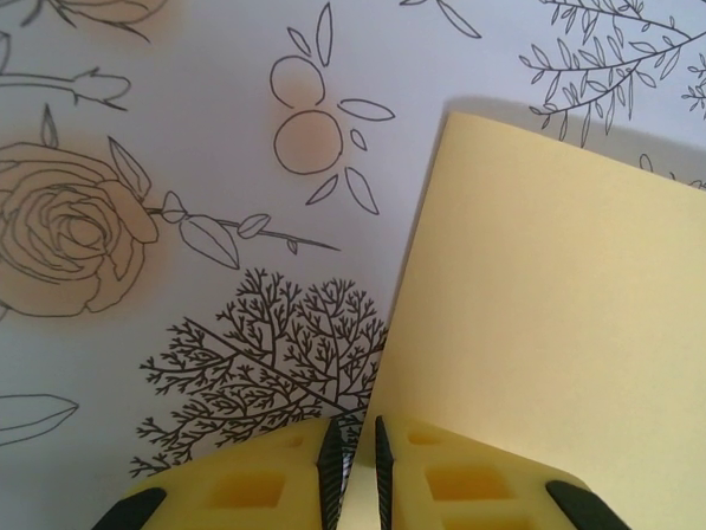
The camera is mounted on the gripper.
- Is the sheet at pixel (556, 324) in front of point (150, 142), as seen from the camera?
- nope
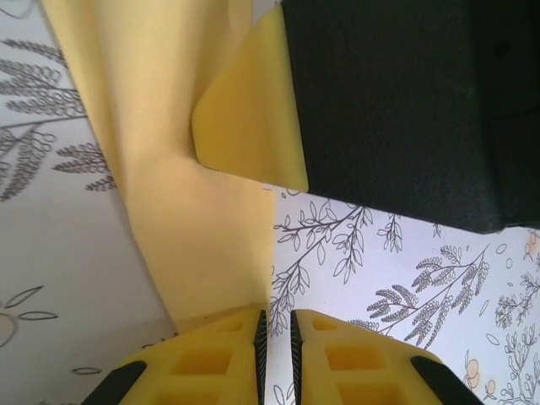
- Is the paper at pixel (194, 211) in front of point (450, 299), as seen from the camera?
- yep
